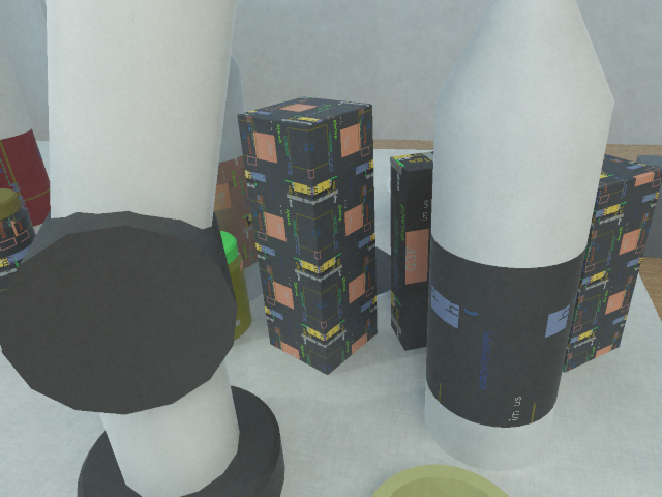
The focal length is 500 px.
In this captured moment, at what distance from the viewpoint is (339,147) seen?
0.358 meters

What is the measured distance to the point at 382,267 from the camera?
22.25 inches

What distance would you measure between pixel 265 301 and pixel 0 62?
446 millimetres

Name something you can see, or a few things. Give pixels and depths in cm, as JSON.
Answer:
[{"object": "box", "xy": [313, 225], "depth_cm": 36.1}]

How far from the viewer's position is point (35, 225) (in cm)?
65.2

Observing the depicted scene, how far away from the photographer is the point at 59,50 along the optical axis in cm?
19.3

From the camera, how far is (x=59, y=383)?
220 mm

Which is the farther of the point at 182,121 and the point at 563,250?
the point at 563,250

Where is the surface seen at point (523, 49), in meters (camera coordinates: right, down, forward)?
(0.088, -0.091, 0.228)

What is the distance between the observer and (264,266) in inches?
16.66

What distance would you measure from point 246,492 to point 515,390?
16.9cm

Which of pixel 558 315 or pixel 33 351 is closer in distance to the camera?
pixel 33 351

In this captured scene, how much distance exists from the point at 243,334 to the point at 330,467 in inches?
6.93

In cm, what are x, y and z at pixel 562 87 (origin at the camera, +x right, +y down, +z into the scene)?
(10.4, -7.3, 22.6)

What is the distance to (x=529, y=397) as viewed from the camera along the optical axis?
11.96 inches

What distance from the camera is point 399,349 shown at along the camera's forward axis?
1.475 ft

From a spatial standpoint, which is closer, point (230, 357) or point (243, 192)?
point (230, 357)

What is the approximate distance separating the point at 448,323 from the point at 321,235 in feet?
0.380
